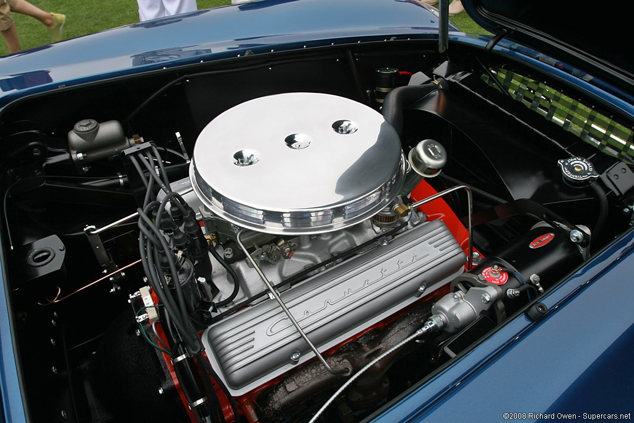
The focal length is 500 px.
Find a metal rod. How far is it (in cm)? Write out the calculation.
Location: (286, 309)
Opposite edges: (236, 236), (335, 373)
Size in pixels = √((335 - 236)² + (373 - 236)²) = 169 px
Real size ≈ 24.7 cm
Distance from the camera = focal length · real size / size in pixels = 500 · 24.7 / 169 = 73.1 cm
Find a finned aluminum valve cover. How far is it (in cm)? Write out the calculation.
Location: (332, 306)
Opposite edges: (213, 365), (457, 243)
Size in pixels = √((457 - 213)² + (365 - 243)²) = 273 px
Real size ≈ 42.8 cm
Distance from the camera = focal length · real size / size in pixels = 500 · 42.8 / 273 = 78.4 cm
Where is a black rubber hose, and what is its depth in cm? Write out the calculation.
Location: (405, 100)
Opposite edges: (384, 116), (441, 78)
Size in pixels = √((441 - 384)² + (116 - 78)²) = 69 px
Real size ≈ 13.7 cm
Distance from the camera = focal length · real size / size in pixels = 500 · 13.7 / 69 = 99.3 cm
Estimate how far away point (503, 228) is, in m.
1.007
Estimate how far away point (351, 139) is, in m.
0.783
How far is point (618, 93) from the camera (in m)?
0.950
